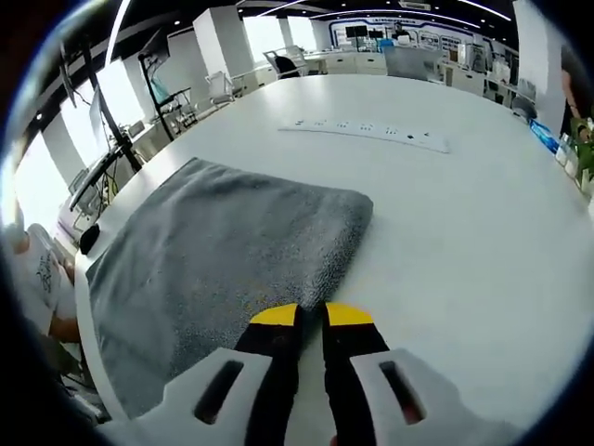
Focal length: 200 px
Prompt: Which has the lower depth value, point (312,172) or point (316,223)?
Response: point (316,223)

Prompt: What distance separates the white table at (464,233) from the camera?
Response: about 137 millimetres

Prompt: Looking at this photo, what's the depth of point (398,96)?
Response: about 392 millimetres

Prompt: Work out how far point (269,124) is from the camera's viewpoint.
Response: about 366 millimetres

Prompt: In this photo, does point (209,150) lie less than 200 millimetres from the point the shot was taken from?
Response: no

Prompt: Compare the depth of point (267,119) and point (403,127); which is closer to the camera?
Response: point (403,127)

